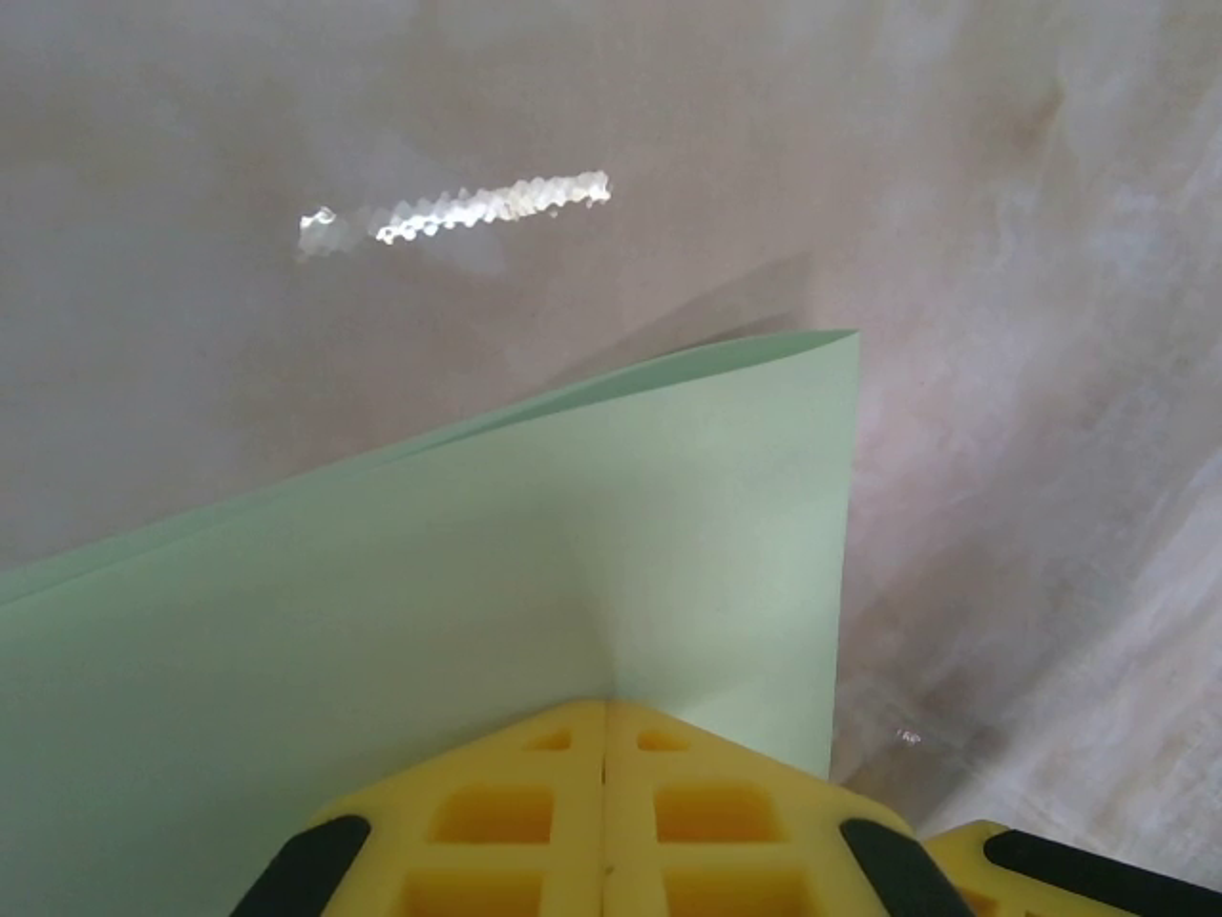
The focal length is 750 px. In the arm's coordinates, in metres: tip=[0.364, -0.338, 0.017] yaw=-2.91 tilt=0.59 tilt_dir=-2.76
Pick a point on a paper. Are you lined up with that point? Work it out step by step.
Paper: at (478, 612)
Where the gripper would land: (601, 735)
Offset right in the image ~ -0.016 m
Offset up in the image ~ 0.023 m
Image right, in the arm's axes = (cos(yaw), sin(yaw)) = (cos(-2.91), sin(-2.91)) = (-0.973, -0.230)
Image up, in the arm's axes = (-sin(yaw), cos(yaw)) = (0.230, -0.973)
Move = offset right * image right + offset up * image up = -0.016 * (-0.973, -0.230) + 0.023 * (0.230, -0.973) = (0.021, -0.019) m
Target = tip + move = (0.364, -0.338) + (0.021, -0.019) = (0.385, -0.357) m
Distance to move = sqrt(0.021**2 + (-0.019)**2) = 0.028 m
Lined up (within 0.02 m)? 0.028 >= 0.02, so no
